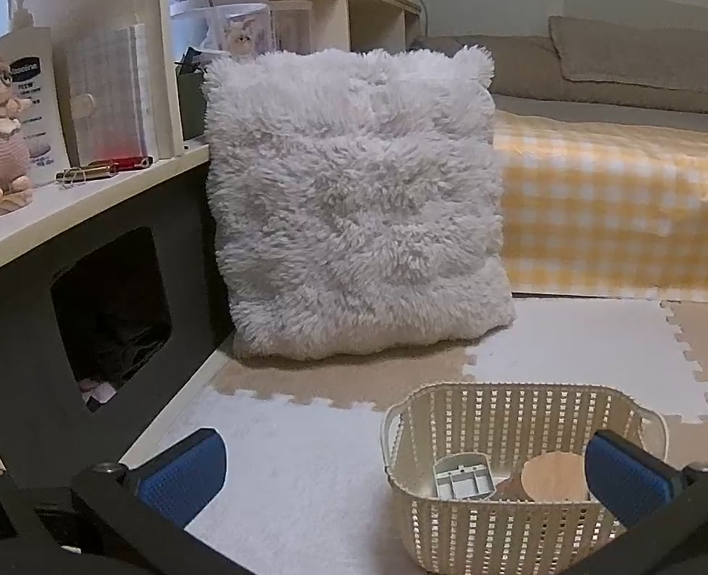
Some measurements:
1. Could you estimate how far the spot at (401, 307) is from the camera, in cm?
62.8
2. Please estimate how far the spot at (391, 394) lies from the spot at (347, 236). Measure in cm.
18.2
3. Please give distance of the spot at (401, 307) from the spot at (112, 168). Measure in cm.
35.6
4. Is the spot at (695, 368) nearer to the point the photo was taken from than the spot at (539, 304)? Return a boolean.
True
